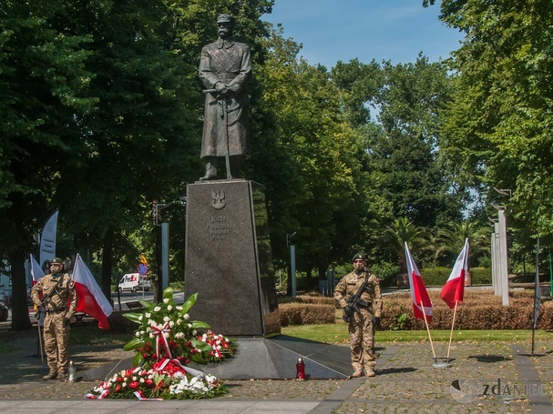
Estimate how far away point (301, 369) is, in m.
14.031
